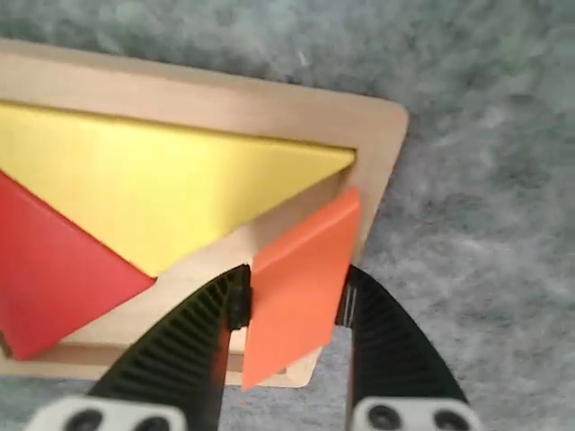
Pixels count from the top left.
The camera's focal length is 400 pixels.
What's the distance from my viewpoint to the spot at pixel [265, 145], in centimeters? 9.2 cm from the camera.
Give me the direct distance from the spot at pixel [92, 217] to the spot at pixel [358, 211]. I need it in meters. That's roughly 0.068 m.
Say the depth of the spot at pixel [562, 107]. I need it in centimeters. Around 9.8 cm.
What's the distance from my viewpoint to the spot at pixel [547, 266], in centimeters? About 13.2 cm from the camera.
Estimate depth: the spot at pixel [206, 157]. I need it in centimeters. Roughly 9.4 cm from the viewpoint.
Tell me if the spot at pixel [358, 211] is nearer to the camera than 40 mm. Nope
